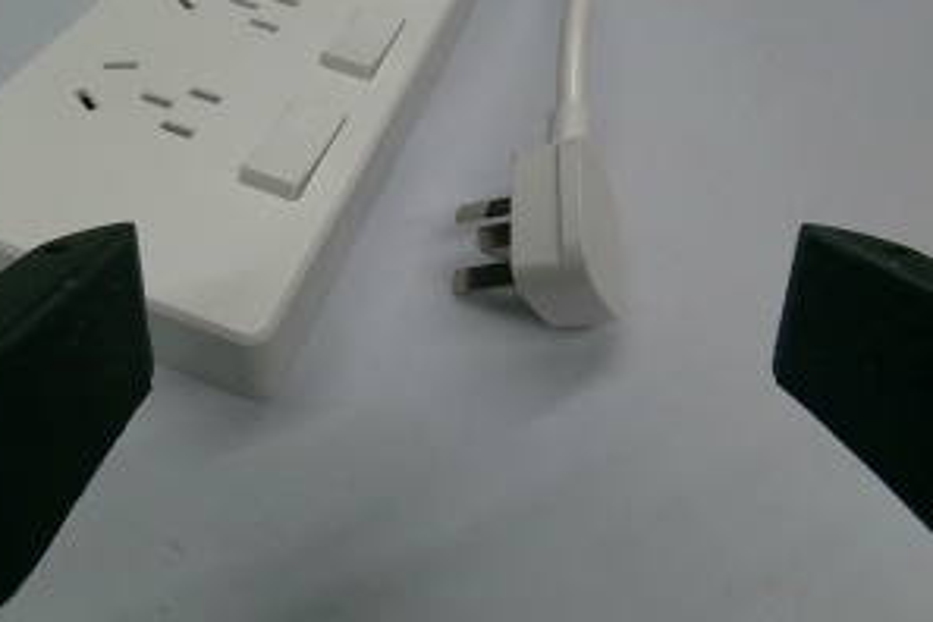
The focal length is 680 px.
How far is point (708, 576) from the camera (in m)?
0.135
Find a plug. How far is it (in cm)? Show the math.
Location: (548, 237)
Endpoints: (537, 146), (537, 312)
Apparent size = 312 - 146 = 166 px
True size ≈ 3.7 cm
Distance = focal length × true size / apparent size = 680 × 3.7 / 166 = 15.2 cm
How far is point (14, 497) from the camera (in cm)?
6.6
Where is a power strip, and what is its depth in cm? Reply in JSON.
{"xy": [202, 120], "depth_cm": 15.8}
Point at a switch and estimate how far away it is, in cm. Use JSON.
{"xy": [359, 48], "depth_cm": 17.7}
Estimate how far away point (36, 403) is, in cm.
6.9
